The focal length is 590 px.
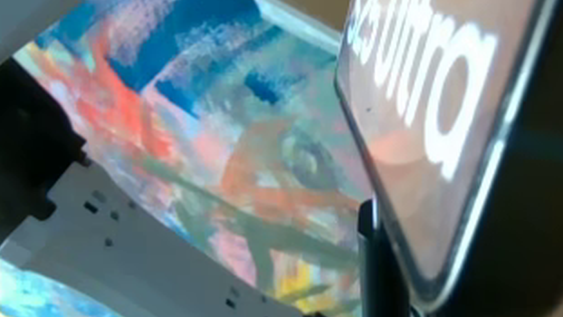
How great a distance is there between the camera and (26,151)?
34.3 cm

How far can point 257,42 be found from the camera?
36.07 inches

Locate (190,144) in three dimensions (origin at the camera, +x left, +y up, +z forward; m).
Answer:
(0.153, 0.023, 1.081)

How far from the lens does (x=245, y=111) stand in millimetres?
1005

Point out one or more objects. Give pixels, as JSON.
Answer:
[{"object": "phone", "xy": [525, 115]}]

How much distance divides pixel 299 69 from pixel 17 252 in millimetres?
644

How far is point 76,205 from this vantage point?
13.91 inches

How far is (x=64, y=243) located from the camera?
1.126 feet

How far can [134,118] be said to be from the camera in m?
1.08

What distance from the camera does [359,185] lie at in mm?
1044

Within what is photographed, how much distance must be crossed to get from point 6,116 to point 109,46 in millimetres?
686

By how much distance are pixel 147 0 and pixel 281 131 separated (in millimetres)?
279

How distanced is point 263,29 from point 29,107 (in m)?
0.58

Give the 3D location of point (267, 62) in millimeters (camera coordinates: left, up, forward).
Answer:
(17, 145, 935)

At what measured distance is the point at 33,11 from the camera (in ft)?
0.86
